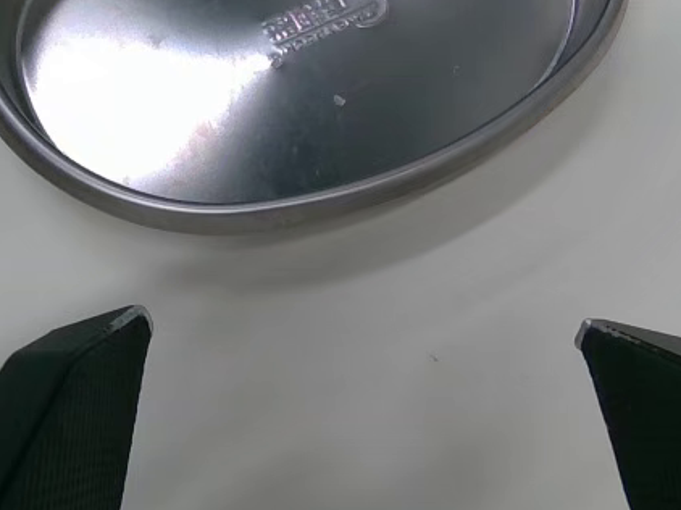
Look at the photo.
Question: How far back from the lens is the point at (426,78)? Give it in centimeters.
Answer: 17.9 cm.

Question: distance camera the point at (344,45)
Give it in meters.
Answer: 0.179 m.

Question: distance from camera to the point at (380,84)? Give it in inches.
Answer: 7.0 in.

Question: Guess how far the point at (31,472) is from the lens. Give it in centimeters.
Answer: 5.8 cm.

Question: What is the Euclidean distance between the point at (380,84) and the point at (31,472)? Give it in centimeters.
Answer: 14.2 cm.

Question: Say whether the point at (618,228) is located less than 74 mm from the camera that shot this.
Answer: Nope.

